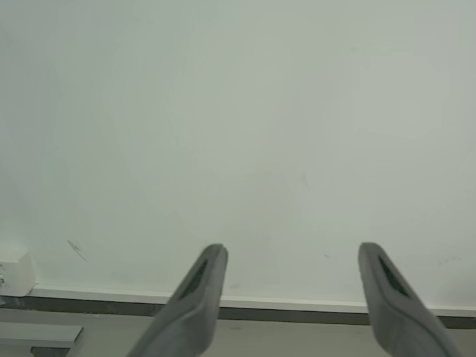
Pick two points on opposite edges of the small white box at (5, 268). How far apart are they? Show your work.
Physical span ≈ 9.7 cm
Endpoints: (5, 250), (7, 295)
Span in the image = √((7 − 5)² + (295 − 250)²) = 45 px
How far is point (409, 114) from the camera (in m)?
0.61
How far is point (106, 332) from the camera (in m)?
0.72
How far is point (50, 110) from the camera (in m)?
0.57
